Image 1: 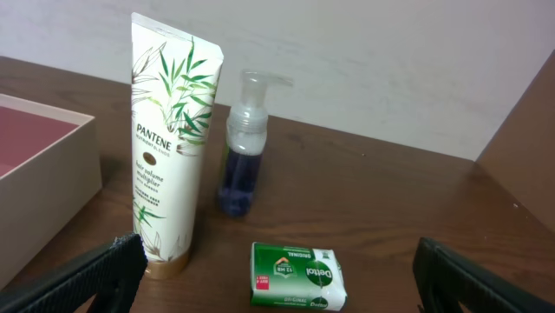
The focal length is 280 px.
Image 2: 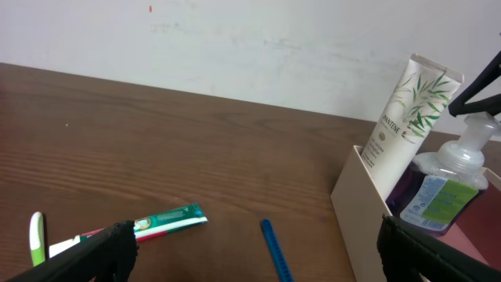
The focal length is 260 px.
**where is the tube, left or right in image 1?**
left

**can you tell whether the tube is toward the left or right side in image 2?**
right

